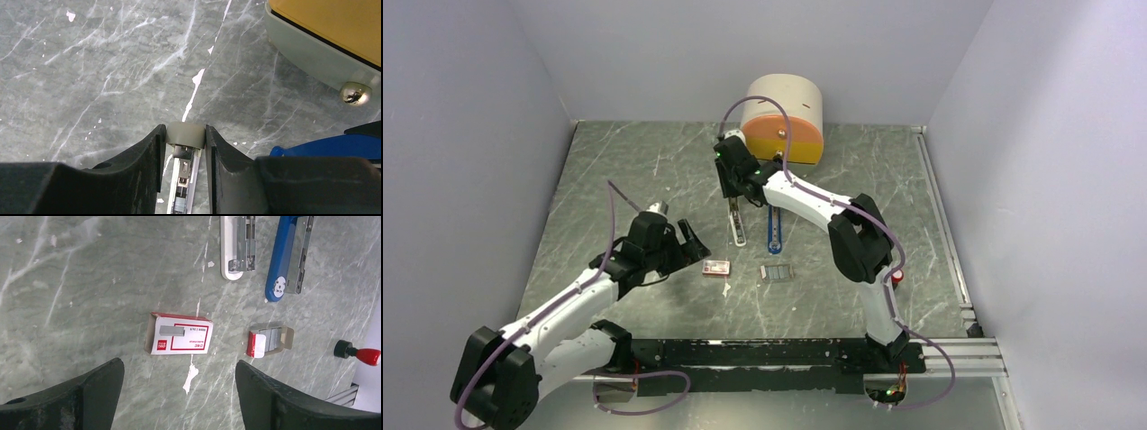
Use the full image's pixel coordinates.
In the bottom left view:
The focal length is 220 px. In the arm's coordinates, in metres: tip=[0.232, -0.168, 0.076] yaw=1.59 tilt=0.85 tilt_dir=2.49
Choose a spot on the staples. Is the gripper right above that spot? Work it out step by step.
Staples: at (271, 339)
Going straight down, the gripper lands at: (137, 338)
Error right in the image: about 0.206 m
Error up in the image: about -0.029 m
Image right, in the arm's axes = (cos(yaw), sin(yaw)) = (cos(1.59), sin(1.59)) = (-0.019, 1.000)
Image up, in the arm's axes = (-sin(yaw), cos(yaw)) = (-1.000, -0.019)
Move = error right * image right + error up * image up = 0.206 * (-0.019, 1.000) + (-0.029) * (-1.000, -0.019) = (0.025, 0.207) m
Target = tip + move = (0.232, -0.168) + (0.025, 0.207) = (0.257, 0.039) m
Distance to move = sqrt(0.025^2 + 0.207^2) = 0.209 m
Lined up (within 0.02 m)? 0.209 >= 0.02, so no
